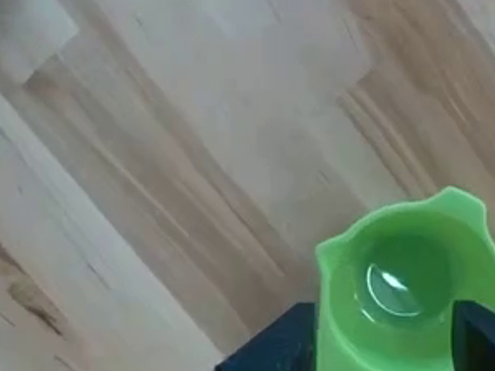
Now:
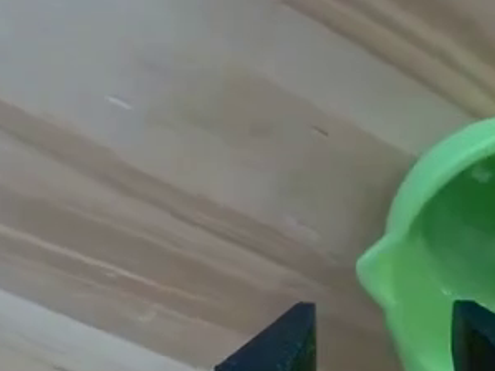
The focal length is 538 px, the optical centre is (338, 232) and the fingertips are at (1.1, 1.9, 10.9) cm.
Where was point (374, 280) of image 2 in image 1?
[324, 261]
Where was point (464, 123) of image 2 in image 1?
[403, 205]
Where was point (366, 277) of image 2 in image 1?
[320, 257]
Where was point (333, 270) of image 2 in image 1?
[294, 266]
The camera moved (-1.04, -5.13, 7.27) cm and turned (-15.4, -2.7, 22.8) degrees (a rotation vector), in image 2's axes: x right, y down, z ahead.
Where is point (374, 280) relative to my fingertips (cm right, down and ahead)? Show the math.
In image 1: (324, 261)
Lens distortion: small
With the camera's turn undone = (324, 261) rotated by (15.4, 2.7, -22.8) degrees = (332, 117)
Parallax in y = 117 − 280 = -163 px
Pixels from centre = 117 − 232 = -115 px
Depth = (focal length × move down − pixels from centre × move ahead) / parallax = (538 × (-5.13) − (-115) × 7.27) / (-163) = (-2759.94 − (-836.05)) / (-163) = -1923.89 / (-163) = 11.8 cm
Right of the camera = (x − centre x) × depth / focal length = (374 − 338) × 11.8 / 538 = 0.8 cm
Down from the camera = (y − centre y) × depth / focal length = (280 − 232) × 11.8 / 538 = 1.1 cm
From the fingertips = (right, down, depth) − fingertips = (0.8, 1.1, 11.8) − (1.1, 1.9, 10.9) = (-0.3, -0.8, 0.9) cm
Is that point where the fingertips would close? maybe
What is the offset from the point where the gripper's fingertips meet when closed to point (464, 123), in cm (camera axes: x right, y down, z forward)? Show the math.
In image 1: (403, 205)
Lens distortion: small
With the camera's turn undone = (403, 205) rotated by (15.4, 2.7, -22.8) degrees = (386, 27)
Parallax in y = 27 − 123 = -96 px
Pixels from centre = 27 − 232 = -205 px
Depth = (focal length × move down − pixels from centre × move ahead) / parallax = (538 × (-5.13) − (-205) × 7.27) / (-96) = (-2759.94 − (-1490.35)) / (-96) = -1269.59 / (-96) = 13.2 cm
Right of the camera = (x − centre x) × depth / focal length = (464 − 338) × 13.2 / 538 = 3.1 cm
Down from the camera = (y − centre y) × depth / focal length = (123 − 232) × 13.2 / 538 = -2.7 cm
From the fingertips = (right, down, depth) − fingertips = (3.1, -2.7, 13.2) − (1.1, 1.9, 10.9) = (2.0, -4.6, 2.3) cm
Is that point where the fingertips would close? no
